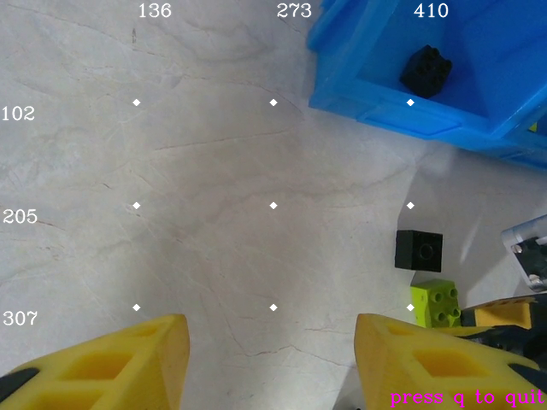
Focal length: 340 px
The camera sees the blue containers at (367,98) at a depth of 22.7 centimetres.
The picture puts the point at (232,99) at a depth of 25.4 centimetres.
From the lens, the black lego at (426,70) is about 28.5 centimetres away.
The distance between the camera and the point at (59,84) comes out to 21.8 centimetres.
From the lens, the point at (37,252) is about 20.6 centimetres away.
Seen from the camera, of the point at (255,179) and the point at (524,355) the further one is the point at (255,179).
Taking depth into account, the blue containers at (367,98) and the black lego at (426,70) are 10.0 centimetres apart.
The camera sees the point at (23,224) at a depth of 20.5 centimetres.
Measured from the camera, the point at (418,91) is 30.2 centimetres away.
